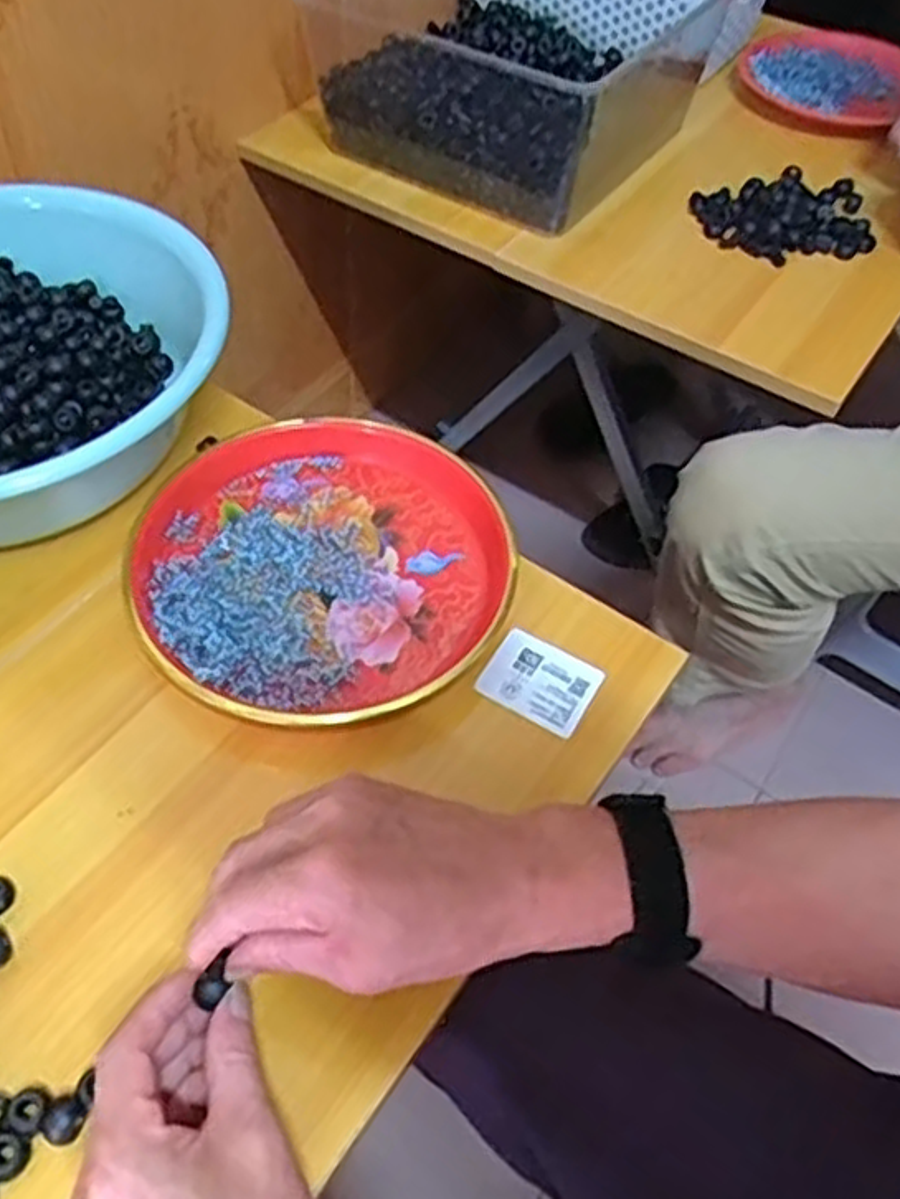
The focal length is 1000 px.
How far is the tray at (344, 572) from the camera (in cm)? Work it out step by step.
Edge pixels: (126, 572), (516, 572)
Physical size ≈ 23.3 cm
Apparent size = 516 - 126 = 390 px
Distance = focal length * physical size / apparent size = 1000 * 23.3 / 390 = 59.7 cm
